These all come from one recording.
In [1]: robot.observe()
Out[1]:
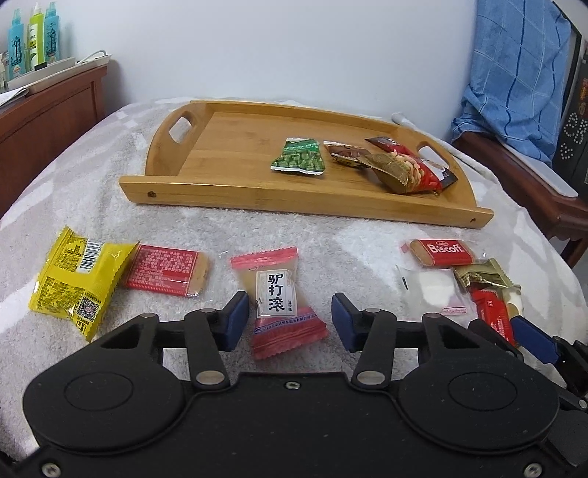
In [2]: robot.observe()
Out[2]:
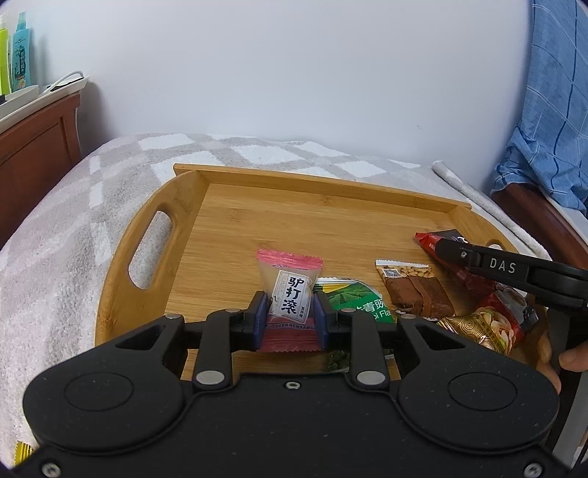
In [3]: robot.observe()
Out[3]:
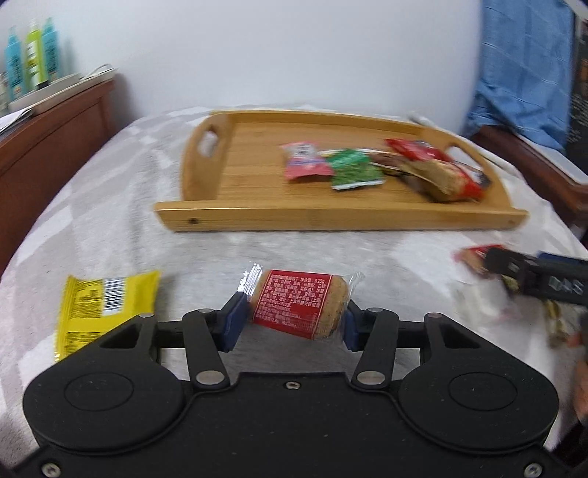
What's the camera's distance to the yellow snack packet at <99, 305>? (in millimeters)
The camera is 143 mm from the yellow snack packet at <99, 305>.

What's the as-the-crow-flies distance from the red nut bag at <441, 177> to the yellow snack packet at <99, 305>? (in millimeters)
Around 303 mm, point to point.

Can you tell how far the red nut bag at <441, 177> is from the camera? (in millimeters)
That's 235 mm.

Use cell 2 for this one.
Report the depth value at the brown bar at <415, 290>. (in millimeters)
That's 191 mm.

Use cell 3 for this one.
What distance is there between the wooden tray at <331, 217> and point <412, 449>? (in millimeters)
I get 183 mm.

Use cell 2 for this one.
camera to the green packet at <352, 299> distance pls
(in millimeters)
About 171 mm.

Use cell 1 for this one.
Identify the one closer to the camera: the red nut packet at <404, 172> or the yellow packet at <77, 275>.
That would be the yellow packet.

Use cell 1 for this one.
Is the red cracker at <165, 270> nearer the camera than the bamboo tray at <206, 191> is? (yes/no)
Yes

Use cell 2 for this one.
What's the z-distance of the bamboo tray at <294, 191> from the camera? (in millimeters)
It's about 297 mm away.

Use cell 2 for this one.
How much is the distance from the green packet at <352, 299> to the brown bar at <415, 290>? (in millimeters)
About 58 mm, straight-line.

